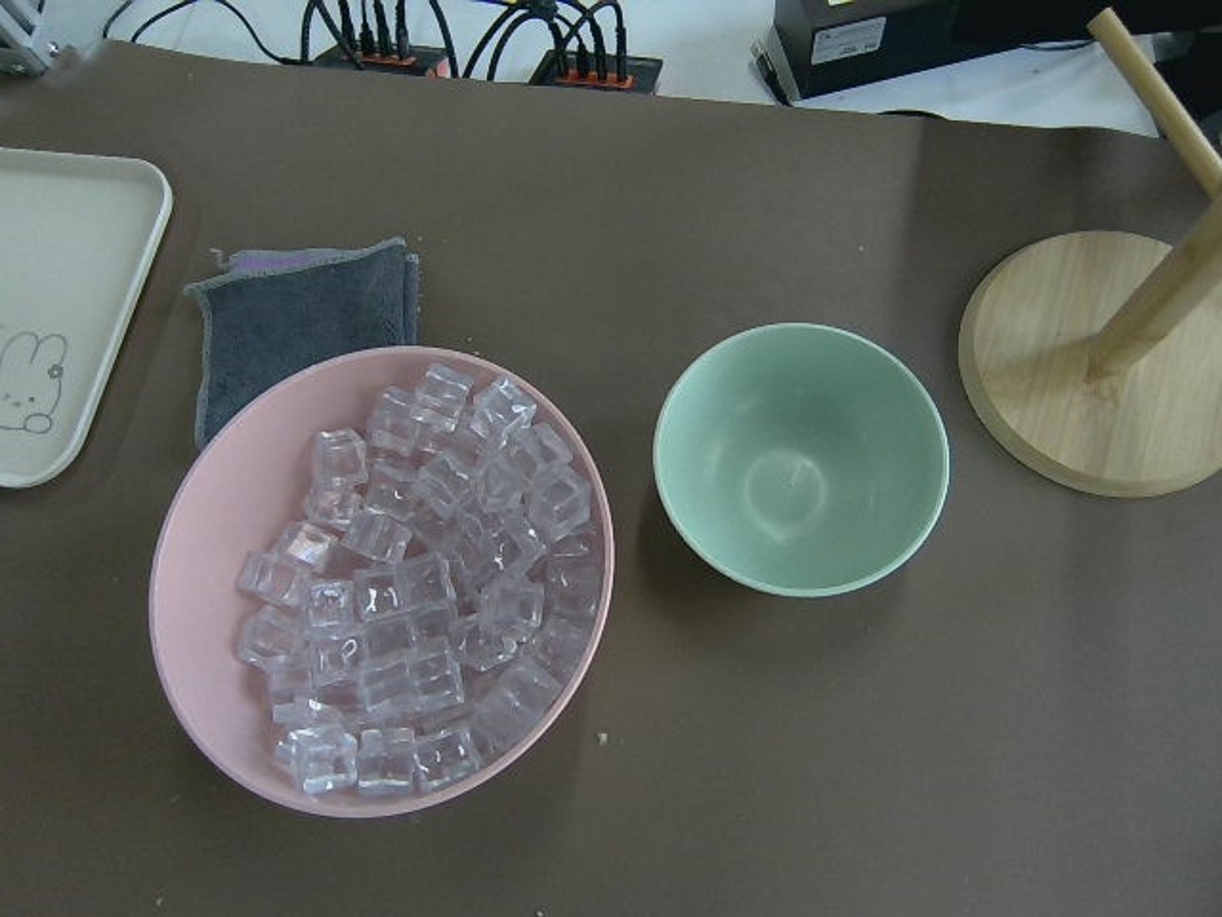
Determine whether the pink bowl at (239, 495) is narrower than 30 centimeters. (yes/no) Yes
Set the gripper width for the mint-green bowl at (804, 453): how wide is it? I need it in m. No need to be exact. 0.13 meters
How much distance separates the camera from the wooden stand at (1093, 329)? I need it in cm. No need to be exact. 46 centimeters
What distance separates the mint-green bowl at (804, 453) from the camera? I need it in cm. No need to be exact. 45 centimeters
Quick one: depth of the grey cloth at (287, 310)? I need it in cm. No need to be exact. 52 centimeters
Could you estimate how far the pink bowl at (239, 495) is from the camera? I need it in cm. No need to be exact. 41 centimeters
